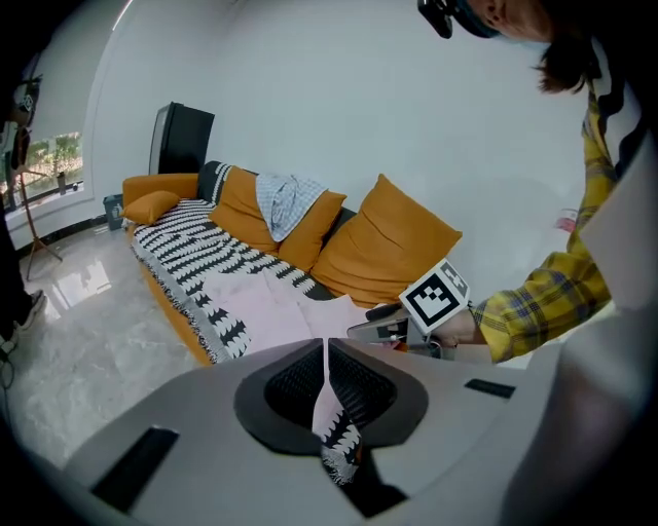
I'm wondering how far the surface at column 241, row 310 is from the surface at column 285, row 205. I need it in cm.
40.7
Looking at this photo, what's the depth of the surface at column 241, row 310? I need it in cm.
36.4
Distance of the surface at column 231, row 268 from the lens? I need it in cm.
47.7
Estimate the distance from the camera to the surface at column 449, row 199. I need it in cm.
51.2
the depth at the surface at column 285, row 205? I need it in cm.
56.9
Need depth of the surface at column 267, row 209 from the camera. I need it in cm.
58.1
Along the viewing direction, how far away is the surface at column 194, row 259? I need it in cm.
44.6
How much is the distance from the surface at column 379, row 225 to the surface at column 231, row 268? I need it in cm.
52.8
